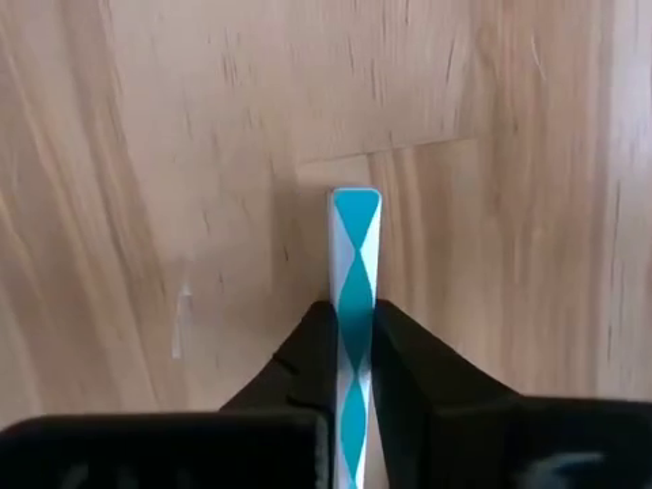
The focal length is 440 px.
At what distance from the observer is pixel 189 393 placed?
0.353 feet

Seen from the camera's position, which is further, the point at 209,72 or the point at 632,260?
the point at 632,260

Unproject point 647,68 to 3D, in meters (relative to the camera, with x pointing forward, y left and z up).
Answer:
(0.104, -0.075, 0.041)

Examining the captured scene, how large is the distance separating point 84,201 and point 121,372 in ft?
0.137

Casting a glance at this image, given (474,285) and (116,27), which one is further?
(474,285)

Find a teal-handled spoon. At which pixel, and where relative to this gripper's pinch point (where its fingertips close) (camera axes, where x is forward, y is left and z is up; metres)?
(353, 258), offset (-0.014, 0.000, 0.016)

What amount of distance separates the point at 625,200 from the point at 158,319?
0.118 m

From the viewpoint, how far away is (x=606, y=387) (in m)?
0.126

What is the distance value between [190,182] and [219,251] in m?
0.017

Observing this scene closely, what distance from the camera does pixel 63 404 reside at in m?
0.104

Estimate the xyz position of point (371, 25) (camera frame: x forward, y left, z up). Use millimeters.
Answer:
(93, -10, 46)

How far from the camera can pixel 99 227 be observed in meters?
0.095

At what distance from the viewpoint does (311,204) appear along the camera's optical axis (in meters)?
0.101

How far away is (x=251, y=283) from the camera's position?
10.3 cm

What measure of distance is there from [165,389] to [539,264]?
0.323ft

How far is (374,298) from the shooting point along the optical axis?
0.099 meters

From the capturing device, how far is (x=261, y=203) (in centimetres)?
9.9
